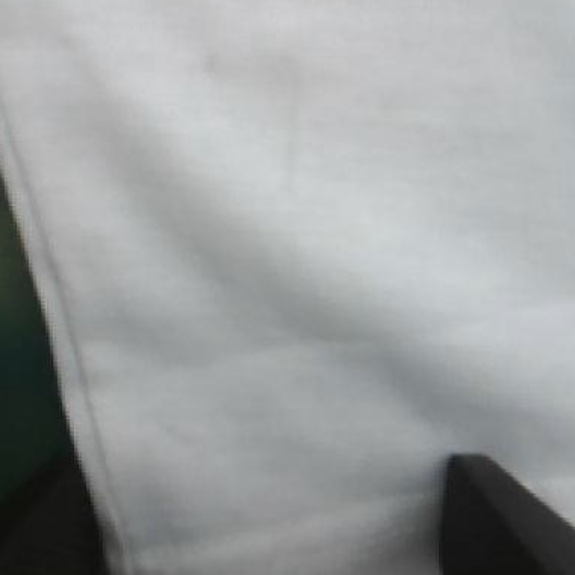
### Up or down in my own frame, to aim at the T-shirt at pixel 398,214?
Up.

